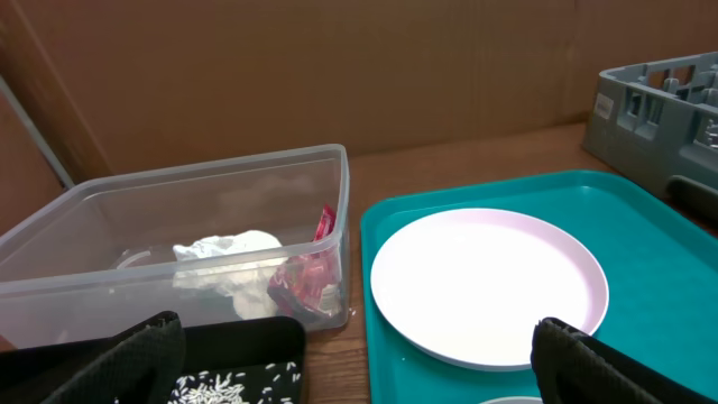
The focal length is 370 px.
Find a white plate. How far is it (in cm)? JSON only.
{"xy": [482, 269], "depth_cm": 33.1}
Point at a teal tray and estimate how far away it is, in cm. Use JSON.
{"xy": [654, 251], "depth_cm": 32.4}
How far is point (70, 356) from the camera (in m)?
0.28
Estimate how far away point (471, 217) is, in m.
0.38
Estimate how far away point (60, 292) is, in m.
0.26
